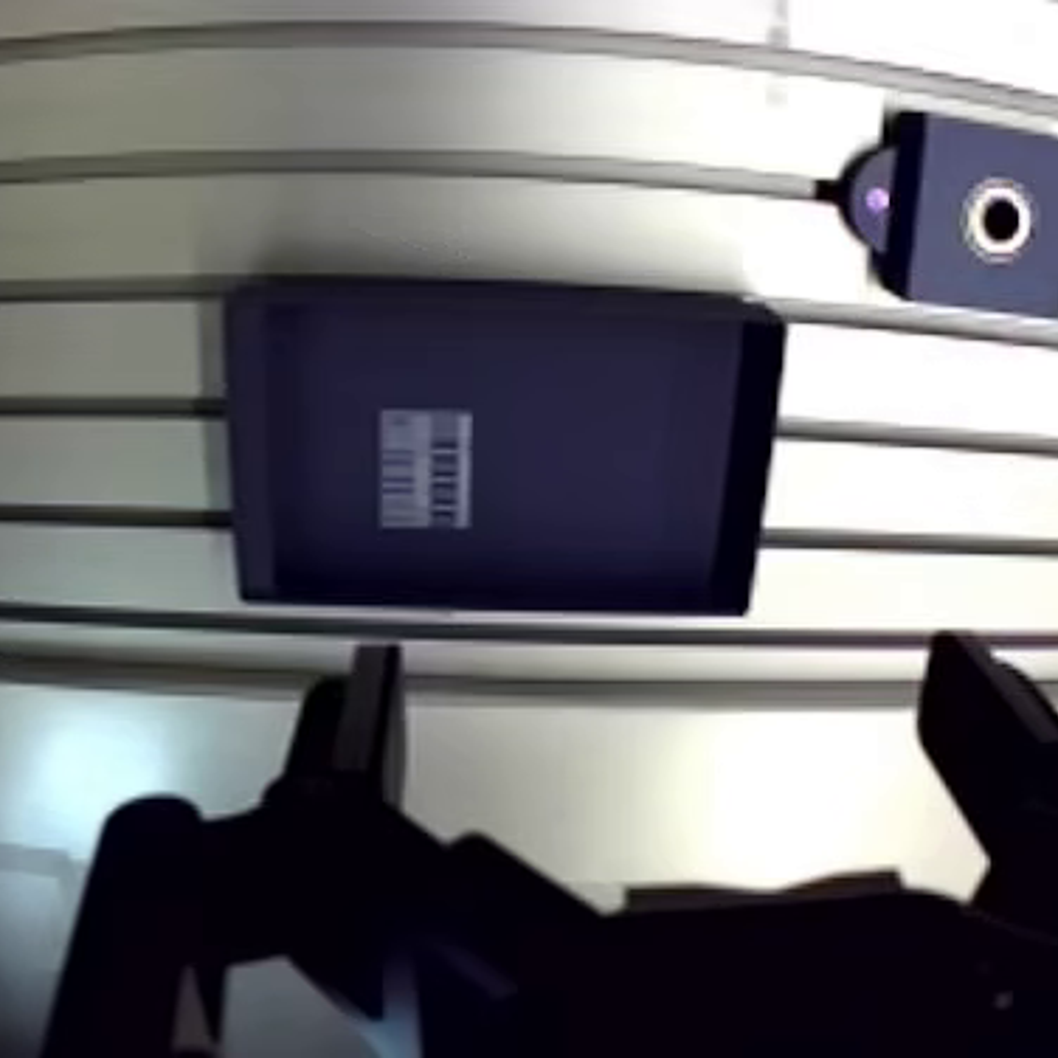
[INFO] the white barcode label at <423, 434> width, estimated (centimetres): 3.6
